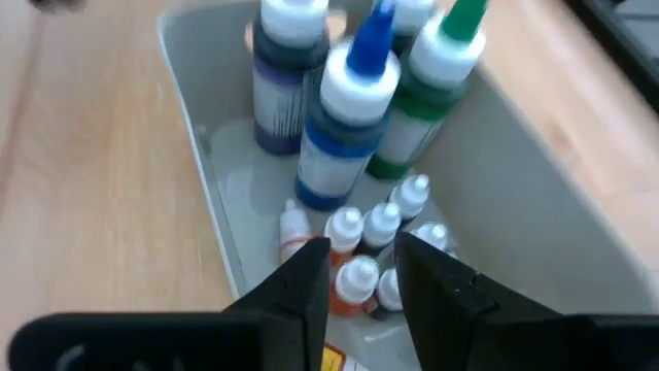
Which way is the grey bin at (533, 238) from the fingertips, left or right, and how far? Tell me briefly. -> Looks like 8.1 cm right.
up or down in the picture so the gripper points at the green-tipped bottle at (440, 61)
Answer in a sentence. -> I'd say up.
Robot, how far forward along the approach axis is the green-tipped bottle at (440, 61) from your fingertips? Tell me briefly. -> Roughly 5.0 cm ahead of the tips.
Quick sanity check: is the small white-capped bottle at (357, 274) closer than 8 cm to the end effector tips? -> Yes
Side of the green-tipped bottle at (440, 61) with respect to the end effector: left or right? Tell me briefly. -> Right, judging by the image.
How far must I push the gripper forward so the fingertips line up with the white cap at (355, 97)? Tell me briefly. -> Looks like 3.0 cm.
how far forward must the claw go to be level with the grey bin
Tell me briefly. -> 3.7 cm.
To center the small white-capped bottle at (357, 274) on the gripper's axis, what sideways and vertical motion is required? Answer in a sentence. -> The gripper should go 0.1 cm right and 2.7 cm down.
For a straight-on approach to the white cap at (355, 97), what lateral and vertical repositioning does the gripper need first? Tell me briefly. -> Approximately 0.2 cm left and 4.4 cm up.
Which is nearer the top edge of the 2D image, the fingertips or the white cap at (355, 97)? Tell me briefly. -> The white cap at (355, 97) is closer to the top edge than the fingertips.
